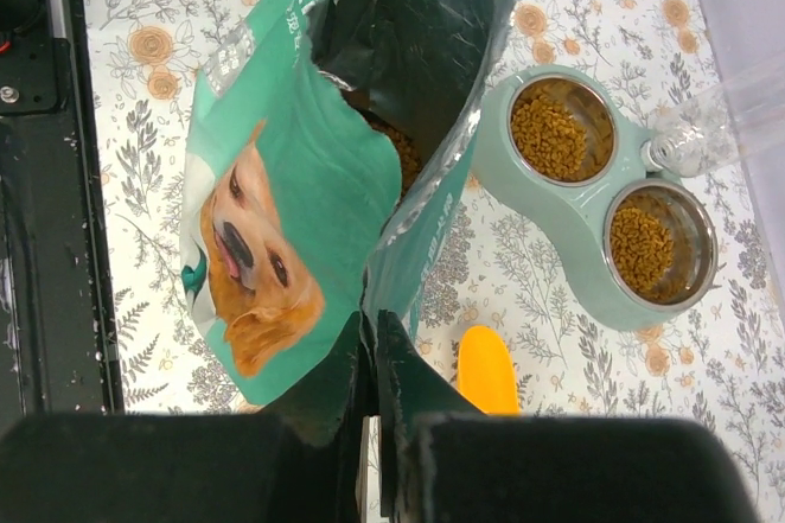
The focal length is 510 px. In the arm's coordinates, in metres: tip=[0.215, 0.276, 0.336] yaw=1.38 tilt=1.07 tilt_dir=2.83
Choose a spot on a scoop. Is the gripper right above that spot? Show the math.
Scoop: at (485, 374)
Going straight down, the gripper lands at: (299, 342)
Gap right in the image ≈ 0.167 m
Gap up in the image ≈ -0.030 m
Image right, in the arm's axes = (cos(yaw), sin(yaw)) = (cos(1.38), sin(1.38)) = (0.190, 0.982)
Image up, in the arm's axes = (-sin(yaw), cos(yaw)) = (-0.982, 0.190)
Move = gap right × image right + gap up × image up = 0.167 × (0.190, 0.982) + (-0.030) × (-0.982, 0.190) = (0.061, 0.158) m
Target = tip + move = (0.215, 0.276) + (0.061, 0.158) = (0.276, 0.434) m
Length of the move = √(0.061² + 0.158²) = 0.169 m
Lined up (within 0.02 m)? 0.169 ≥ 0.02, so no
